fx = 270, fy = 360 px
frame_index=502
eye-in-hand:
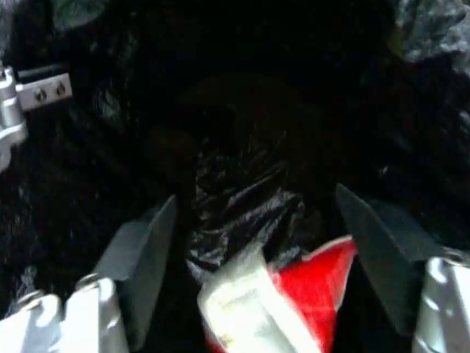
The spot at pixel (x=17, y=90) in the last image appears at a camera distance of fourteen centimetres.
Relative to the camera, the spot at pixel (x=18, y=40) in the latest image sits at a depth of fifteen centimetres.
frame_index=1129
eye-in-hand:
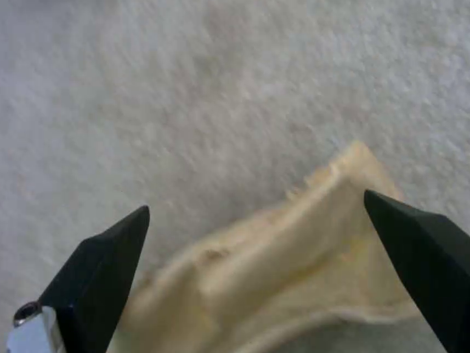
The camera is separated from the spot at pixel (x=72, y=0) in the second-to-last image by fifteen centimetres.
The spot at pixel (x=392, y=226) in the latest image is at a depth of eleven centimetres.
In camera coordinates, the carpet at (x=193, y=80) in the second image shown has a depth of twenty-six centimetres.
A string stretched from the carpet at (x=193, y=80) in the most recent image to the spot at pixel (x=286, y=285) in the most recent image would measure seventeen centimetres.
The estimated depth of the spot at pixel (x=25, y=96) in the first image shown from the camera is fifteen centimetres.
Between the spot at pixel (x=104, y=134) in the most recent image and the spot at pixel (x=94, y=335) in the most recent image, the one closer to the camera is the spot at pixel (x=94, y=335) in the most recent image.
